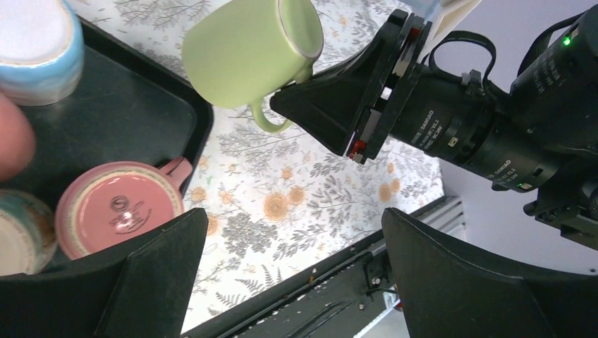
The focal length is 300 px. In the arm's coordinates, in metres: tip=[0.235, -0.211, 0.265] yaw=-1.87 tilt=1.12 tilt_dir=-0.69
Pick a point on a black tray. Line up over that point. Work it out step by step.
Black tray: at (133, 116)
Going straight down, the gripper lands at: (161, 206)
Gap right in the picture ≈ -0.034 m
Gap up in the picture ≈ 0.100 m
Picture right, in the arm's axes = (cos(yaw), sin(yaw)) = (cos(-1.87), sin(-1.87)) = (-0.295, -0.956)
Picture up, in the arm's axes = (-sin(yaw), cos(yaw)) = (0.956, -0.295)
Move = gap right × picture right + gap up × picture up = -0.034 × (-0.295, -0.956) + 0.100 × (0.956, -0.295) = (0.106, 0.003) m
New position = tip + move = (0.235, -0.211) + (0.106, 0.003) = (0.341, -0.208) m
Distance to move = √(0.106² + 0.003²) = 0.106 m
Lined up already (within 0.02 m)? 0.106 ≥ 0.02, so no
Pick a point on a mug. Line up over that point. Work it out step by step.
Mug: at (252, 47)
Going straight down, the gripper lands at: (161, 206)
Gap right in the picture ≈ 0.012 m
Gap up in the picture ≈ 0.118 m
Picture right, in the arm's axes = (cos(yaw), sin(yaw)) = (cos(-1.87), sin(-1.87)) = (-0.295, -0.956)
Picture up, in the arm's axes = (-sin(yaw), cos(yaw)) = (0.956, -0.295)
Move = gap right × picture right + gap up × picture up = 0.012 × (-0.295, -0.956) + 0.118 × (0.956, -0.295) = (0.109, -0.046) m
New position = tip + move = (0.235, -0.211) + (0.109, -0.046) = (0.344, -0.257) m
Distance to move = √(0.109² + (-0.046)²) = 0.118 m
Lined up already (within 0.02 m)? 0.118 ≥ 0.02, so no
